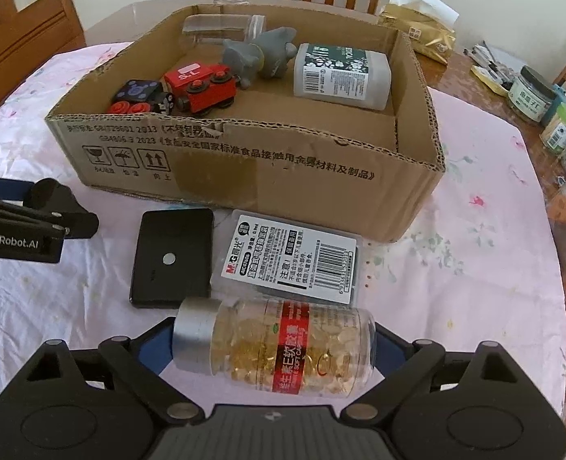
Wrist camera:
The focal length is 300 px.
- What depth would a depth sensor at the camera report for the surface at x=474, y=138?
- about 28.8 centimetres
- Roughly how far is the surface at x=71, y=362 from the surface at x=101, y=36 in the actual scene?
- about 60.8 centimetres
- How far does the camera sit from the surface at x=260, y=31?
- about 26.9 centimetres
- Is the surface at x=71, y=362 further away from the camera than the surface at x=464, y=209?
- no
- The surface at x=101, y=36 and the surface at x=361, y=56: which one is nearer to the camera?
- the surface at x=361, y=56
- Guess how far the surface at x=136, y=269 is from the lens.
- about 17.4 centimetres
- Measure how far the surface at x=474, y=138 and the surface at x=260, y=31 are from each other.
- about 26.4 centimetres
